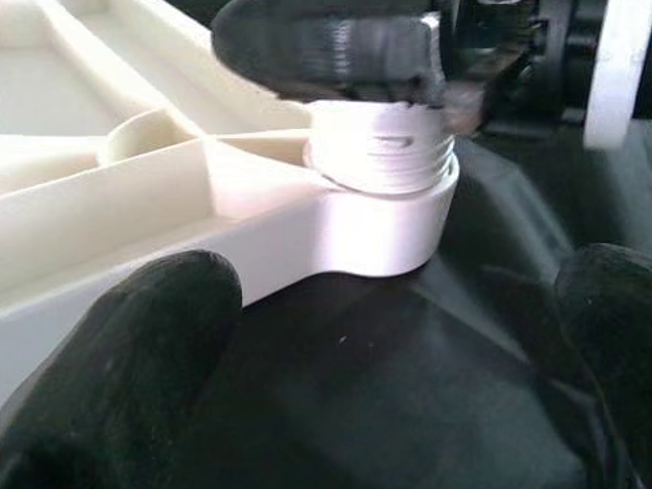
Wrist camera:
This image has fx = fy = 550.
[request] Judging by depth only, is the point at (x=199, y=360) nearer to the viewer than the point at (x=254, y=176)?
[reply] yes
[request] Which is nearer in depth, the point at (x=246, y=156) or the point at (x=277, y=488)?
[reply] the point at (x=277, y=488)
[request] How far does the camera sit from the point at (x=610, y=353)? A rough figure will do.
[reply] roughly 0.08 meters
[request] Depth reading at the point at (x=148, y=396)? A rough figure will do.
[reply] roughly 0.07 meters
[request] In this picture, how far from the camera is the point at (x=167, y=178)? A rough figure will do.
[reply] roughly 0.17 meters
